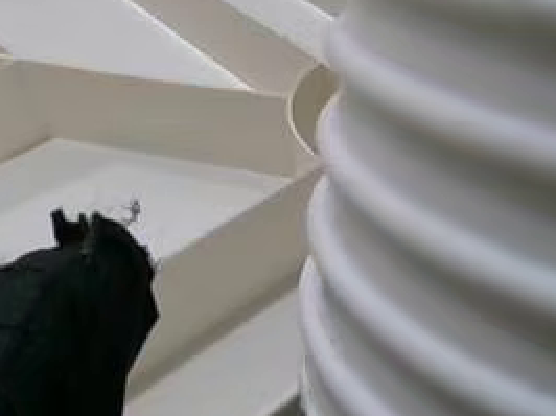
Please determine whether the spot at pixel (x=224, y=5) is closer to the camera than the spot at pixel (x=9, y=400). True or false?
false
Camera-to-spot at pixel (x=224, y=348) range?
about 0.214 metres
Give me the depth of the spot at pixel (x=145, y=291).
about 0.100 metres
Need depth of the spot at pixel (x=216, y=371) from the camera.
about 0.209 metres
Let me know the depth of the spot at pixel (x=107, y=19).
about 0.348 metres
Range to the spot at pixel (x=113, y=398)?
about 0.090 metres
